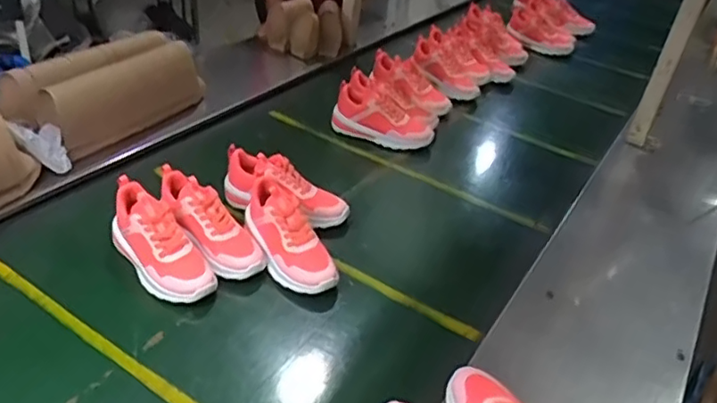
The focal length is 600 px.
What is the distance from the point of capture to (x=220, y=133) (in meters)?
1.427

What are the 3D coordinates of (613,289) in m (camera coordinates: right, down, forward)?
(0.485, 0.167, 1.144)

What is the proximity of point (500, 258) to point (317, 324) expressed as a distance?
0.658 metres

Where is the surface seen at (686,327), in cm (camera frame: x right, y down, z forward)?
(61.3, 23.6, 112.9)

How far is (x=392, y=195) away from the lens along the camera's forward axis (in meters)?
1.412

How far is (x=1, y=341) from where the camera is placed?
2.743 feet

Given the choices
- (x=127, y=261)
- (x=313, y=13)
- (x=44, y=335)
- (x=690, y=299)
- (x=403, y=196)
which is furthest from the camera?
(x=313, y=13)

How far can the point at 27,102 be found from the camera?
114.2cm

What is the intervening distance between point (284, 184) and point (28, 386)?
517 millimetres

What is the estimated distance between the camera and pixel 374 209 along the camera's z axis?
1457mm

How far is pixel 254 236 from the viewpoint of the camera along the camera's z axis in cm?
102.8

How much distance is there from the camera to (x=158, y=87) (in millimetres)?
1362

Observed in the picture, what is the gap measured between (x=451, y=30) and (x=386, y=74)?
40.9 cm

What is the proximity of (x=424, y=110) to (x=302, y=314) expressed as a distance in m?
0.799

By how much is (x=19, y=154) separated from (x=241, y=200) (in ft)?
1.262

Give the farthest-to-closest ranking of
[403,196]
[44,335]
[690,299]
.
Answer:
[403,196] → [690,299] → [44,335]

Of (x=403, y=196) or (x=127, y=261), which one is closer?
(x=127, y=261)

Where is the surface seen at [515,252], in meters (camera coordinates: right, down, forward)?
(0.369, 0.120, 1.413)

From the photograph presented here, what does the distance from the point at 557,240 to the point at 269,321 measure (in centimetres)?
69.0

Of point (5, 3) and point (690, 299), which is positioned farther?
point (5, 3)

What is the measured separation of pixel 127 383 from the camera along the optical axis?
0.797 metres

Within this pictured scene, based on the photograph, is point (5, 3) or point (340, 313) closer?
point (340, 313)

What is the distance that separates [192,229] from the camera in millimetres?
997
